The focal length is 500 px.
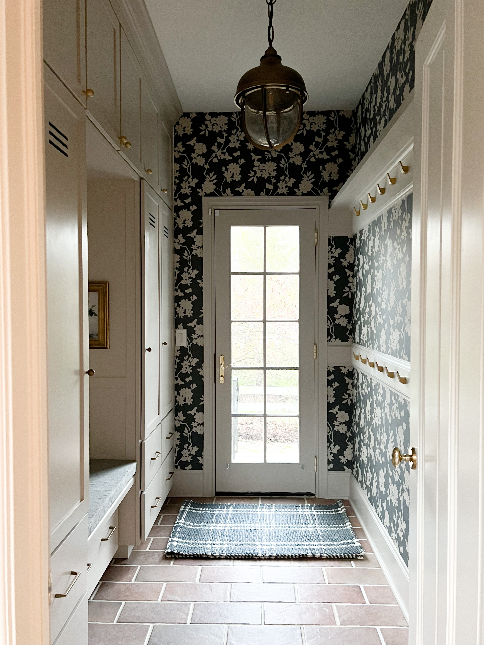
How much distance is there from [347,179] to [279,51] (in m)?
0.81

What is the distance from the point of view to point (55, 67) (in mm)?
1413

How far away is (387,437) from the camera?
263cm

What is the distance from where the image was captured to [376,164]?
242 centimetres

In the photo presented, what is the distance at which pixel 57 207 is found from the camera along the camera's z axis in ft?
4.71

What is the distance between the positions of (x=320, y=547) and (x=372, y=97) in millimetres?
2758

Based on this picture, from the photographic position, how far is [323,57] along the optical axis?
2.87 meters

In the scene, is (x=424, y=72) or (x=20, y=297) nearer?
(x=20, y=297)

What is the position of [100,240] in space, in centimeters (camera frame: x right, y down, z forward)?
(-77, -44, 269)

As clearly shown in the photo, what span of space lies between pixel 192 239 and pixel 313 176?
3.30ft

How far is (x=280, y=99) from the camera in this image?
5.95 feet

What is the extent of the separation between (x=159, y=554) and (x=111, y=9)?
2.73m

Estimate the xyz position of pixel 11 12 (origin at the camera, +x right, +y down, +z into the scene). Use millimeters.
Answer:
(-303, -408, 655)

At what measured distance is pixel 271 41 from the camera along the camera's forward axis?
6.14 feet

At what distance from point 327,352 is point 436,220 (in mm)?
2648

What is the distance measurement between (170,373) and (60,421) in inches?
81.7

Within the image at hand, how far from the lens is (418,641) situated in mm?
1188

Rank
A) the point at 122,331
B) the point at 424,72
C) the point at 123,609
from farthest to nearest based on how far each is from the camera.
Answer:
the point at 122,331 → the point at 123,609 → the point at 424,72

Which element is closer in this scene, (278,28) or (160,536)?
(278,28)

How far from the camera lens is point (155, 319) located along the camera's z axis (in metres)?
3.03

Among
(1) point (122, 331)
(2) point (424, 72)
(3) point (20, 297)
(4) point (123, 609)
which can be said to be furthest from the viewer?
(1) point (122, 331)

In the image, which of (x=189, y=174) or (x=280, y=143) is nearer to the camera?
(x=280, y=143)

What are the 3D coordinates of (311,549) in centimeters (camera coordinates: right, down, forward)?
(40, 132, 287)
